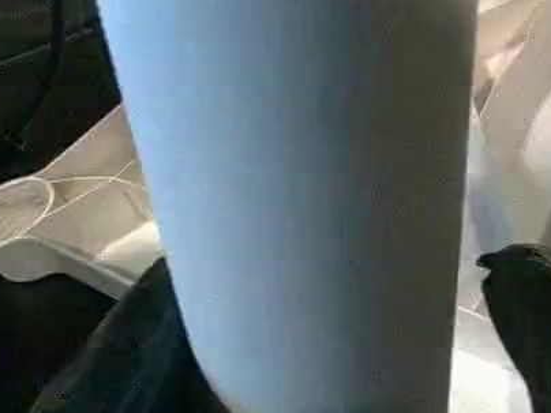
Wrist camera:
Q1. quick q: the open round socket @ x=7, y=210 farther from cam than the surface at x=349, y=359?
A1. Yes

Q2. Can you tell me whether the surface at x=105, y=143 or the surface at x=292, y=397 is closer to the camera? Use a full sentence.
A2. Of the surface at x=105, y=143 and the surface at x=292, y=397, the one in front from the camera's view is the surface at x=292, y=397.

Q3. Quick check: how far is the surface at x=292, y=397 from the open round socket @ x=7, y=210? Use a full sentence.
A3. The distance of the surface at x=292, y=397 from the open round socket @ x=7, y=210 is about 26.7 cm.

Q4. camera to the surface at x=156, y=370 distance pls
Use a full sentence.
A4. Measured from the camera, the surface at x=156, y=370 is 6.7 cm away.

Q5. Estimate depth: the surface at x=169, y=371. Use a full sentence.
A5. In camera coordinates, the surface at x=169, y=371 has a depth of 6.8 cm.

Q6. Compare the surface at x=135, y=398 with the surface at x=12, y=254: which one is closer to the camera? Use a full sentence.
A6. Of the surface at x=135, y=398 and the surface at x=12, y=254, the lower depth value goes to the surface at x=135, y=398.

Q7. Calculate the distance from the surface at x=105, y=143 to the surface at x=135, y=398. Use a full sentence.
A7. A straight line from the surface at x=105, y=143 to the surface at x=135, y=398 would be 26.3 cm long.

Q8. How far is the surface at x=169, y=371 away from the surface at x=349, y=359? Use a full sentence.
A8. The surface at x=169, y=371 and the surface at x=349, y=359 sit about 2.3 cm from each other.

